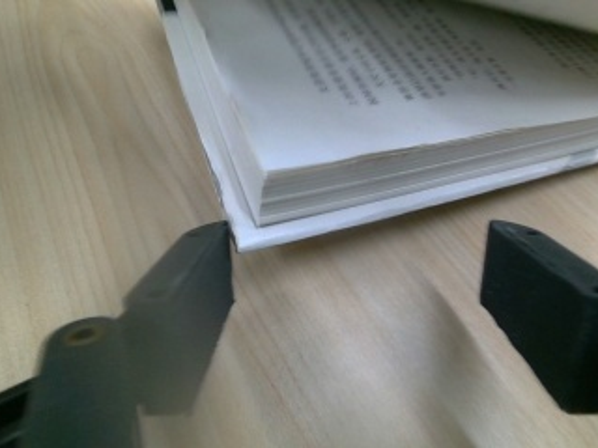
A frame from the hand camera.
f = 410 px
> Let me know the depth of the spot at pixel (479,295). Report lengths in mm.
113 millimetres
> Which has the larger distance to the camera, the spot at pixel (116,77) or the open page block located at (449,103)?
the spot at pixel (116,77)
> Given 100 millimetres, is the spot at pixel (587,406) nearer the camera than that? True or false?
true
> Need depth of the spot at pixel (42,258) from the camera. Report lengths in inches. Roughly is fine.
5 inches
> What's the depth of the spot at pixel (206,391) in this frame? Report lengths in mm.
103 millimetres
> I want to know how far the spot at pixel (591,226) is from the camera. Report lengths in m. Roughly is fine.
0.13 metres
